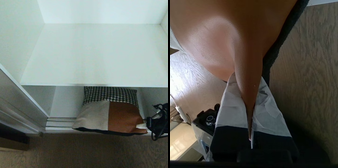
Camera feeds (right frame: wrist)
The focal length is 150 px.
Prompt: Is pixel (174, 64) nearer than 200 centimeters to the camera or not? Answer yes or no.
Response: Yes

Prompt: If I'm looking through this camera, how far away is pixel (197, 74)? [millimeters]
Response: It's roughly 843 millimeters from the lens.

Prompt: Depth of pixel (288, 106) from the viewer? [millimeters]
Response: Its depth is about 544 millimeters.

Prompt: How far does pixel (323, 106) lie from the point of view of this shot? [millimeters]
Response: 464 millimeters.

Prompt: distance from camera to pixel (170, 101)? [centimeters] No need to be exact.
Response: Maybe 173 centimeters.

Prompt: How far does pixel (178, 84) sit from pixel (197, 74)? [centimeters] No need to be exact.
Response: Approximately 44 centimeters.

